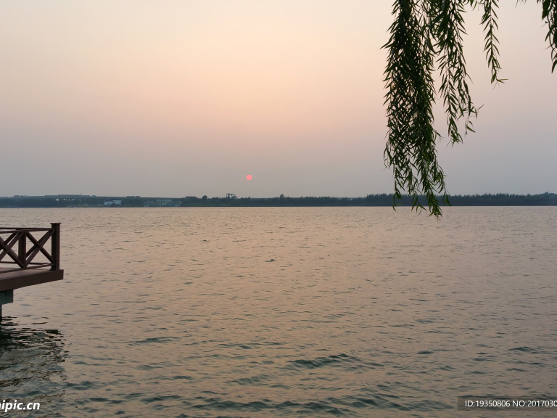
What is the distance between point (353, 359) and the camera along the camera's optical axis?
13.0 m

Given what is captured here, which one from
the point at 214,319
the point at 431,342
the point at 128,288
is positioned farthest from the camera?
the point at 128,288

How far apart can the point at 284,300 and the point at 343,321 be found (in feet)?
14.5

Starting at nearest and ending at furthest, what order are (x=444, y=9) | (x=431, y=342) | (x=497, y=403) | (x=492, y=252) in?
(x=444, y=9) < (x=497, y=403) < (x=431, y=342) < (x=492, y=252)

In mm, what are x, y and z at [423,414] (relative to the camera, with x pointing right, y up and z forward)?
(2776, -3936, 9638)

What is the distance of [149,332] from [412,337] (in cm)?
815

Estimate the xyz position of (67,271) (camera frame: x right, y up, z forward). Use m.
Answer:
(-13.39, -3.98, 30.97)

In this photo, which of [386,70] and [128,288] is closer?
[386,70]

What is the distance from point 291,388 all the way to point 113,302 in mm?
12345

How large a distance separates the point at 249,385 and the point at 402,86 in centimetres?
803

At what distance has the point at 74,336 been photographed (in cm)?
1484

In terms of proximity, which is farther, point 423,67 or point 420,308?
point 420,308

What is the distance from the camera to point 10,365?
11613 millimetres

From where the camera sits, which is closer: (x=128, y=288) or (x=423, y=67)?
(x=423, y=67)

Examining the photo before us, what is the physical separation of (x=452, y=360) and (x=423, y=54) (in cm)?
1006

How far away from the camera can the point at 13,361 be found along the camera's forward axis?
11.9 meters

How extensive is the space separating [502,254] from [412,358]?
114 feet

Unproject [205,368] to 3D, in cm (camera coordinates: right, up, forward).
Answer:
(-177, -387, 1201)

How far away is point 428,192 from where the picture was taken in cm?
511

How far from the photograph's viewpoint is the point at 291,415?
9.47m

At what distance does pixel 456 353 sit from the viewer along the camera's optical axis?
13591 mm

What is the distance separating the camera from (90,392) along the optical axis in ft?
33.5

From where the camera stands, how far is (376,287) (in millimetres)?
25743
